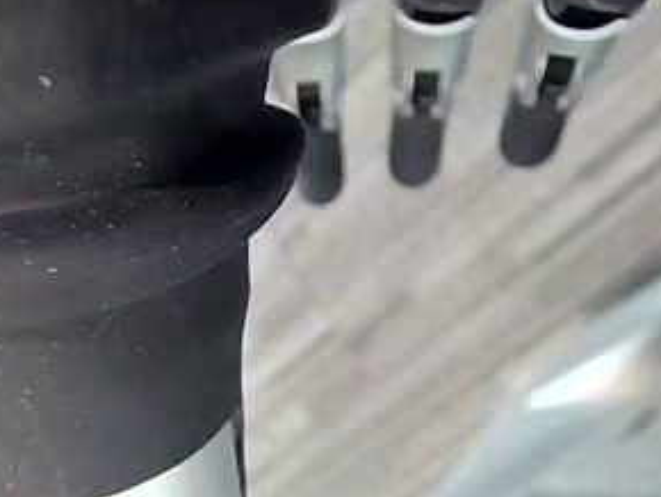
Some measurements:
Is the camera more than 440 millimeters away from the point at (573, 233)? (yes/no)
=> Yes.
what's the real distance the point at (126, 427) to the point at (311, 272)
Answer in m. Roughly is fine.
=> approx 0.61 meters
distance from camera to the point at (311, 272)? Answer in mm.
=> Around 678 millimeters.
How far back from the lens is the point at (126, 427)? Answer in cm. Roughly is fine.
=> Somewhere near 7 centimeters.
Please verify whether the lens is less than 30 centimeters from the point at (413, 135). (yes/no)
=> Yes.
